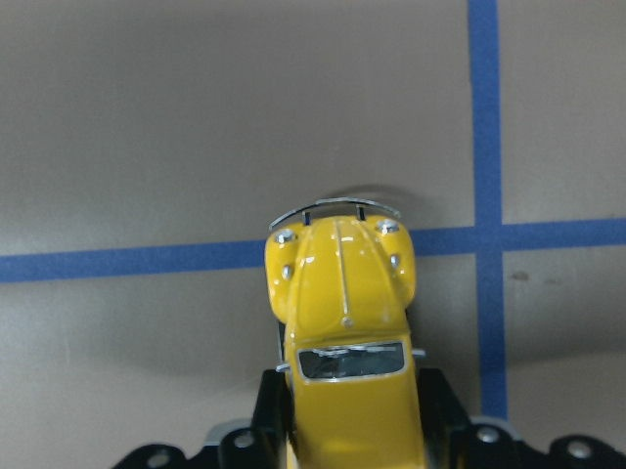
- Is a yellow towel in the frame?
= Nope.
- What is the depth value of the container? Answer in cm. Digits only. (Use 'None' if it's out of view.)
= None
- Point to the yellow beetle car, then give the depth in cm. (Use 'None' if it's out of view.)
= (x=343, y=337), 13.0 cm
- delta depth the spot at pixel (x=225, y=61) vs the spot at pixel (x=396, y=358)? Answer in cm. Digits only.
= 3.4
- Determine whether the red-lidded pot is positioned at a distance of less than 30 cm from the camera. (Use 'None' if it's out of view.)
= None
